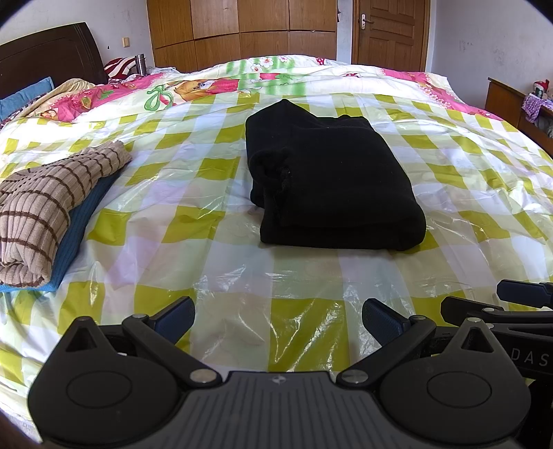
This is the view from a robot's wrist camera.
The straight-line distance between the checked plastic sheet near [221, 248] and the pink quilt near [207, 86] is 60.0 centimetres.
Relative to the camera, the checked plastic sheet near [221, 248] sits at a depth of 22.1 centimetres.
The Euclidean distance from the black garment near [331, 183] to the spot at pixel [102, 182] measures 29.7 centimetres.
